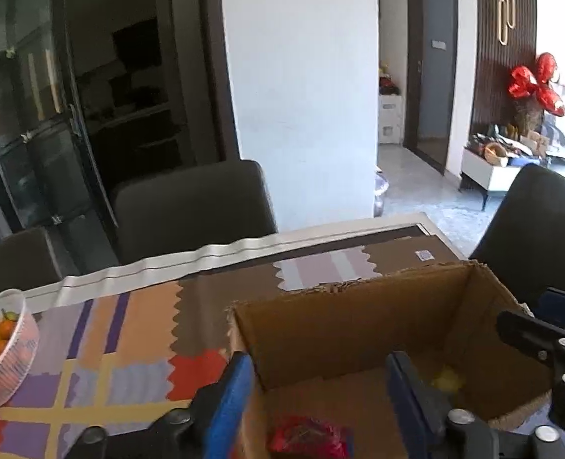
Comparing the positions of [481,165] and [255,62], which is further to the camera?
[481,165]

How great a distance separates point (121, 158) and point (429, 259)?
10.984 ft

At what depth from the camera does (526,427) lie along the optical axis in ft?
0.668

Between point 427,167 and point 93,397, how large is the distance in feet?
10.059

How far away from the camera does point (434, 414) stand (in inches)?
2.52

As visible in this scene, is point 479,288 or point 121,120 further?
point 121,120

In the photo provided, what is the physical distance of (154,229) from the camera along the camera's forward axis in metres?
0.652

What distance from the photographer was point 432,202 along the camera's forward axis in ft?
6.960

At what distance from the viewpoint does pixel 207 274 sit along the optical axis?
51.1 cm

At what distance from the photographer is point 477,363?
0.242 metres

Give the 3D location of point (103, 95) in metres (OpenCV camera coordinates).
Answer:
(-1.981, -1.539, 2.735)

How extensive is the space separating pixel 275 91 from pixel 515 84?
194.1 centimetres

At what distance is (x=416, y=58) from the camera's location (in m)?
2.725

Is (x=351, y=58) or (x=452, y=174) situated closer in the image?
(x=351, y=58)

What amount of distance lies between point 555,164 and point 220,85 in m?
2.961

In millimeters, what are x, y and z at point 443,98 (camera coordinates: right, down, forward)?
(1629, -1463, 2727)

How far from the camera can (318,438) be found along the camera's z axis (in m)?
0.219

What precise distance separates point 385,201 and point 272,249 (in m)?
1.834

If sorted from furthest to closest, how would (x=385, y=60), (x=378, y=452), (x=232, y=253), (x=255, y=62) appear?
(x=385, y=60) > (x=255, y=62) > (x=232, y=253) > (x=378, y=452)

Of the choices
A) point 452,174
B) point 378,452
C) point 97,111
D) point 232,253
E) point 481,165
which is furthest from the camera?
point 97,111

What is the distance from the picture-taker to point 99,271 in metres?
0.566

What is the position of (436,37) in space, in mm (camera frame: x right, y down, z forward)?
(1521, -2142, 2514)

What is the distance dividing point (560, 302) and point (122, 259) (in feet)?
2.474
